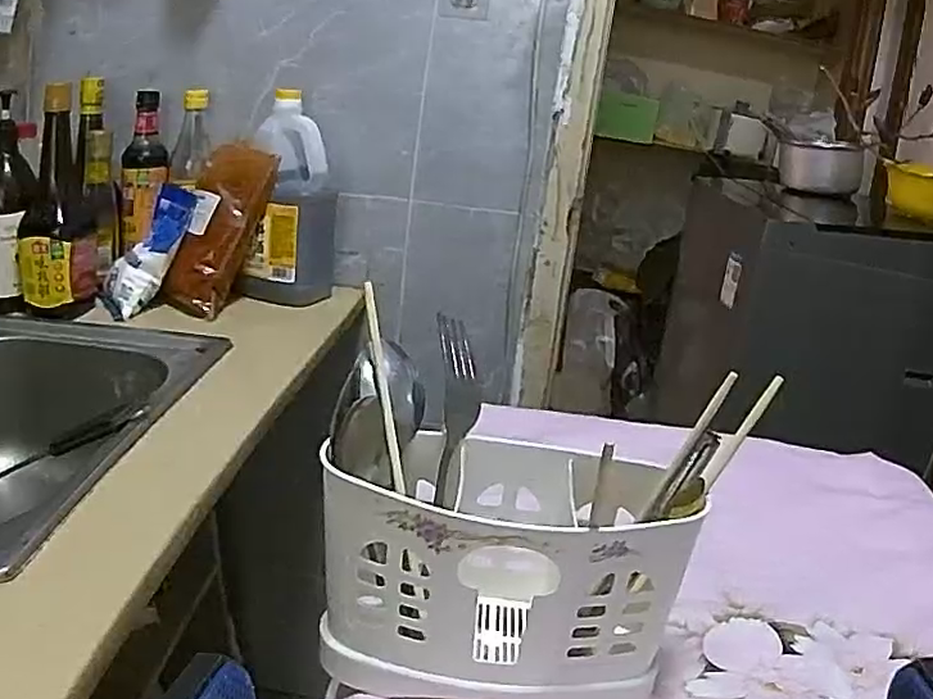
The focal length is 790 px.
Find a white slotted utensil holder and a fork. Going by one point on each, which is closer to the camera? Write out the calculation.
White slotted utensil holder: at (508, 575), depth ≈ 35.8 cm
Fork: at (457, 370), depth ≈ 39.7 cm
Compare the depths: 35.8 < 39.7
Answer: white slotted utensil holder
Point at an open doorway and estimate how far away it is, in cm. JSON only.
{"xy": [816, 62], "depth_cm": 204.5}
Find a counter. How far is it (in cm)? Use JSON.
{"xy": [72, 613], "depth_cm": 38.6}
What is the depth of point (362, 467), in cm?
37.1
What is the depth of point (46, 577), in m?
0.40
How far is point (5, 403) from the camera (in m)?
0.72
